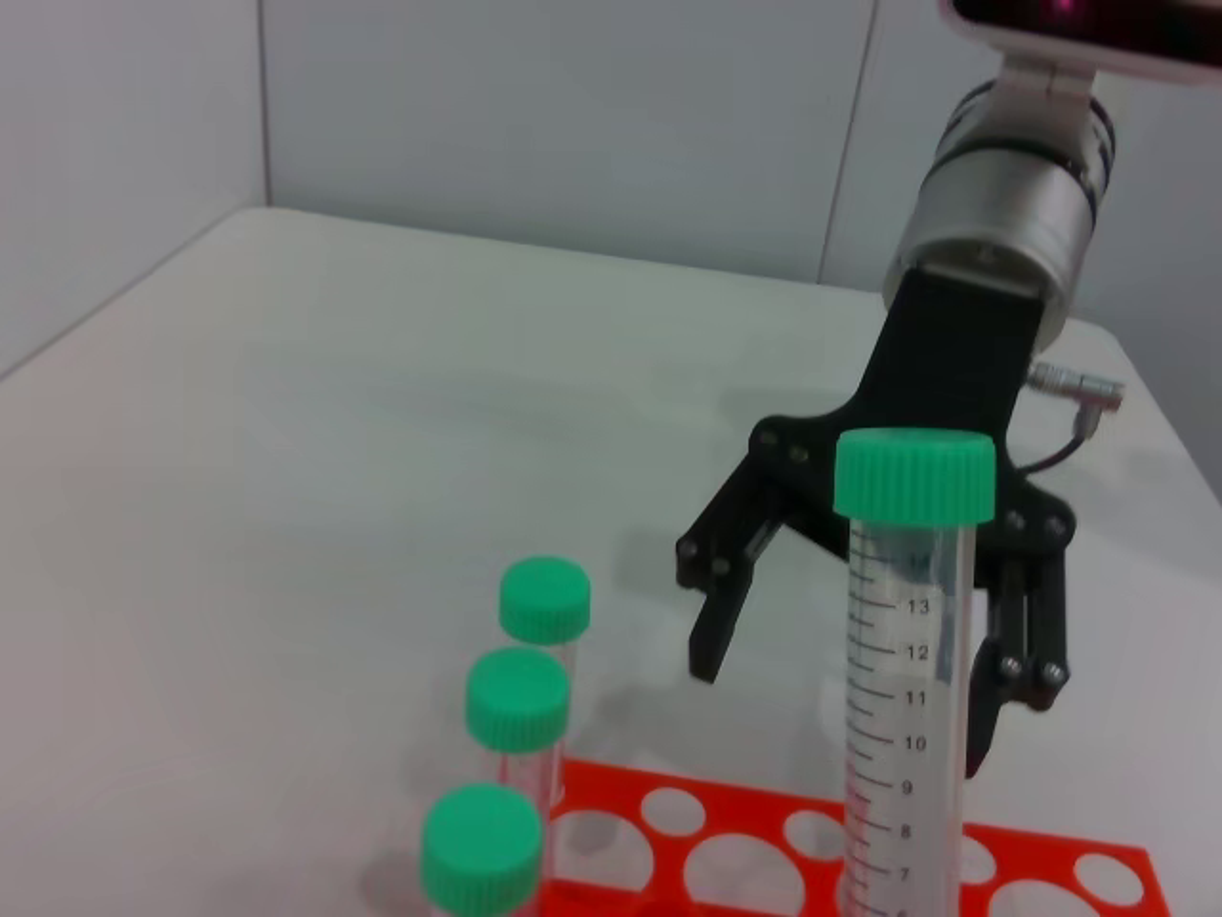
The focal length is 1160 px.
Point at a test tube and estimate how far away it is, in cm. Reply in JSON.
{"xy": [482, 841], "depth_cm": 19.5}
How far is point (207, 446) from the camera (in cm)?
51.3
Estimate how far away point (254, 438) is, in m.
0.524
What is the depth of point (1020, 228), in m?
0.367
